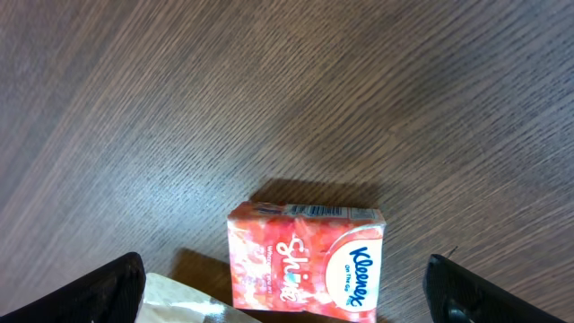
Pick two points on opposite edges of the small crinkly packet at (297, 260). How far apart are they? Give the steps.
Physical size ~ 7.0 cm
Endpoints: (230, 256), (380, 266)
Size in the image = sqrt((380 - 230)**2 + (266 - 256)**2) = 150 px
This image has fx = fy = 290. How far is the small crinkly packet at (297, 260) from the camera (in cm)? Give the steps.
Depth = focal length * physical size / size in the image = 290 * 7.0 / 150 = 13.5 cm
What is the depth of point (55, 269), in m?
0.213
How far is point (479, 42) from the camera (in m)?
0.125
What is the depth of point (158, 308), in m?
0.175
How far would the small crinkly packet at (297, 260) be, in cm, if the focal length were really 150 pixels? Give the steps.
Depth = focal length * physical size / size in the image = 150 * 7.0 / 150 = 7.0 cm
